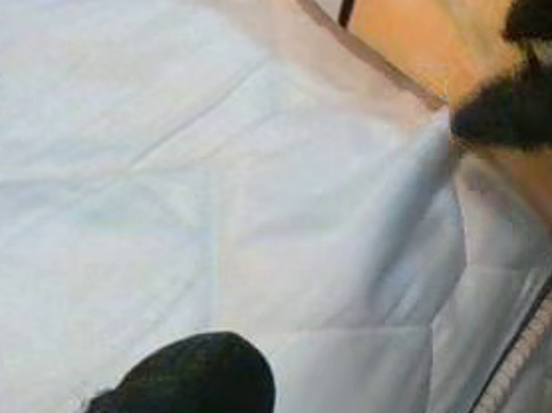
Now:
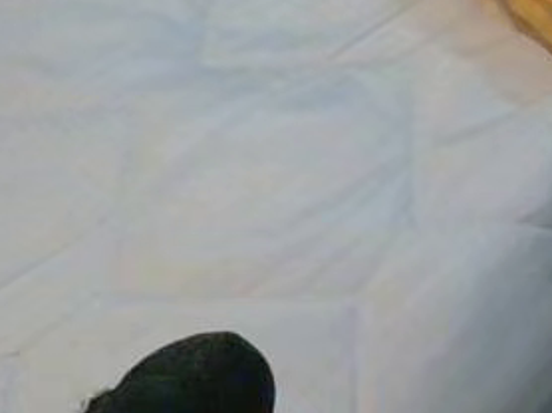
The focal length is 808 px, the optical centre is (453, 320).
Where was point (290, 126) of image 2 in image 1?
[81, 239]
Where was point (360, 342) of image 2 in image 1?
out of view
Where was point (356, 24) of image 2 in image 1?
[151, 131]
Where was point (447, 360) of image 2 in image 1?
out of view
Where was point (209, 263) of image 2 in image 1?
out of view
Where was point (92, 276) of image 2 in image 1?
out of view
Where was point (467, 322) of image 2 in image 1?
out of view
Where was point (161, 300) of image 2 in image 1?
out of view
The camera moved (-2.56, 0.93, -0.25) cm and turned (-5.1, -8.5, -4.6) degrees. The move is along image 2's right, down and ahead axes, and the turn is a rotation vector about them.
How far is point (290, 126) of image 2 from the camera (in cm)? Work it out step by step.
Match in image 1: (81, 239)
Lens distortion: small
With the camera's turn undone = (81, 239) rotated by (5.1, 8.5, 4.6) degrees = (224, 148)
Disparity in x = 224 − 290 = -66 px
Pixels from centre = 224 − 453 = -229 px
Depth = (focal length × move right − pixels from centre × move ahead) ÷ disparity = (808 × (-2.56) − (-229) × (-0.25)) ÷ (-66) = (-2068.48 − 57.25) ÷ (-66) = -2125.73 ÷ (-66) = 32.2 cm
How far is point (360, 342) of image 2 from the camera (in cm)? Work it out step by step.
Match in image 1: out of view, so can't triangulate
Depth ≈ 28.0 cm
